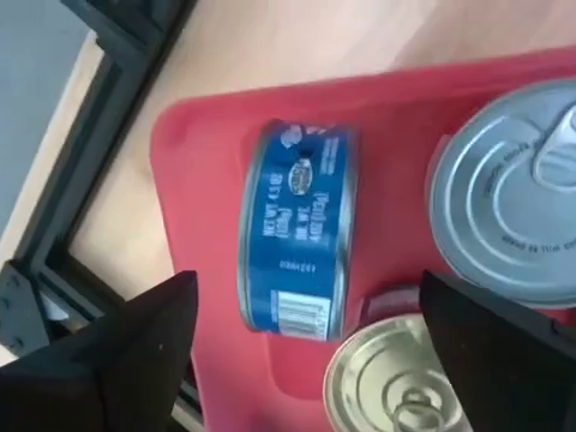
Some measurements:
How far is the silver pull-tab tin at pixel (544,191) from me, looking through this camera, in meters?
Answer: Approximately 0.150 meters.
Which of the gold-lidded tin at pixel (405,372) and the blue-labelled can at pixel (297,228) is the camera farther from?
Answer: The gold-lidded tin.
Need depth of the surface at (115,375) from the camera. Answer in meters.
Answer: Approximately 0.061 meters.
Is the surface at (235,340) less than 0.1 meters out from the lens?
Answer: No.
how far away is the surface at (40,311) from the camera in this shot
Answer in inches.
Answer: Approximately 10.0 inches.
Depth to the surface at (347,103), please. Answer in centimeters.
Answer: Approximately 19.0 centimeters.
